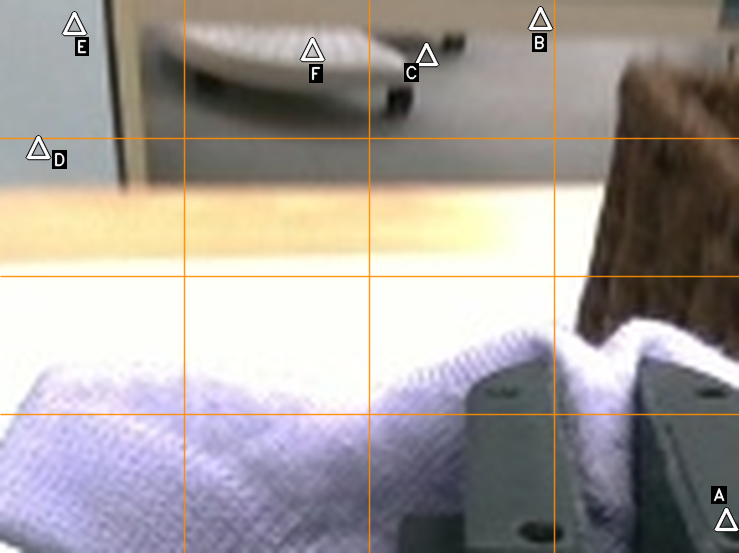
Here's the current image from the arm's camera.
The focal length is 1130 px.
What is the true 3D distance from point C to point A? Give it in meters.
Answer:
2.32 m.
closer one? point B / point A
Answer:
Point A.
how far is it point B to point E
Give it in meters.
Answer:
0.60 m.
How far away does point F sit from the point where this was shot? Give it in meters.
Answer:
1.99 m.
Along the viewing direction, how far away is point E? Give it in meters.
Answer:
1.42 m.
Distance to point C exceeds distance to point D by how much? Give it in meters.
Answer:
0.84 m.
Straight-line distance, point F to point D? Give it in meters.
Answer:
0.63 m.
